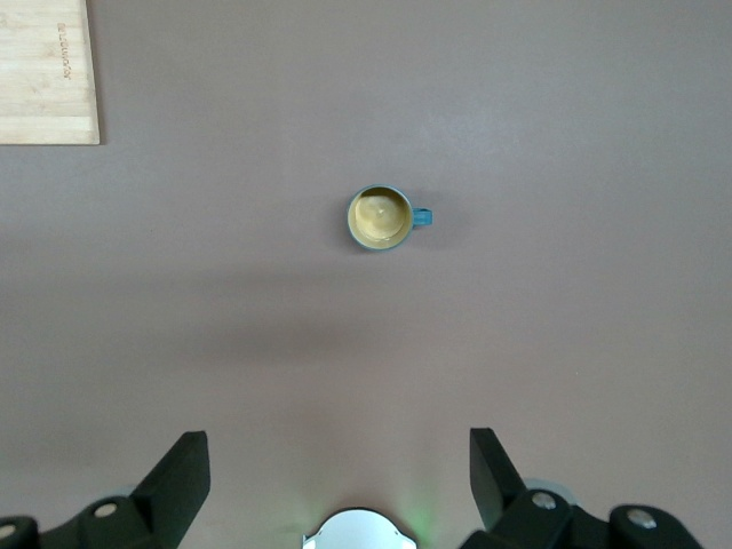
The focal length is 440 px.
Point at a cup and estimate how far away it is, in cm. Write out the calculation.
Location: (380, 219)
Opposite edges: (352, 235), (407, 199)
Apparent span = √((407 - 352)² + (235 - 199)²) = 66 px
Physical span ≈ 9.0 cm
Depth = focal length × physical span / apparent span = 440 × 9.0 / 66 = 60.0 cm
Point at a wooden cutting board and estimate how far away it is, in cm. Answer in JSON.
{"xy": [46, 68], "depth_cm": 59.9}
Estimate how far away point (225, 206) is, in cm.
63.1
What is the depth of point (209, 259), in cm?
64.5
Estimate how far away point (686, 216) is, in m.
0.609
